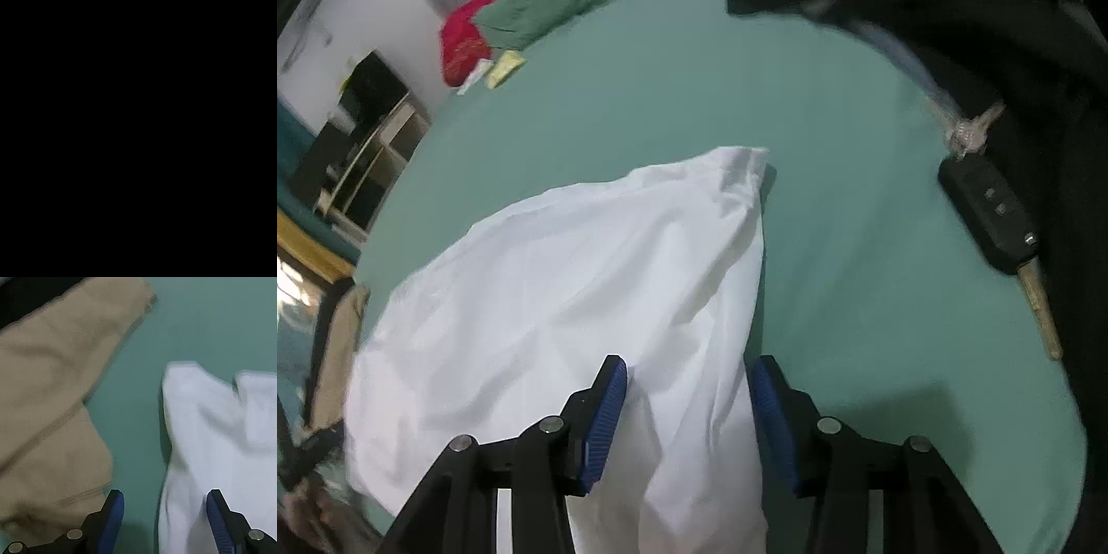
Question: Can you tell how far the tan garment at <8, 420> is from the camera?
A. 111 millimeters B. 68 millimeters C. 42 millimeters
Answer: A

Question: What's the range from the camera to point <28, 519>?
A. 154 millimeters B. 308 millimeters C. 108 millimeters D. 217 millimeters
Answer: C

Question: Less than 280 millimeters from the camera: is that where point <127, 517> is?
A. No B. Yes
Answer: B

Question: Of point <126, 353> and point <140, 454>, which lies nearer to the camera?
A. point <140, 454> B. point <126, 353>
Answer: A

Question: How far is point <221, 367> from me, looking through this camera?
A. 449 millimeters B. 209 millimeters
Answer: B

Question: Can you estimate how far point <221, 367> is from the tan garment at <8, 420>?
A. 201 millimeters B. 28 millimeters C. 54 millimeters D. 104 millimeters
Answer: A

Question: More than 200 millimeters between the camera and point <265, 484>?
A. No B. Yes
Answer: A

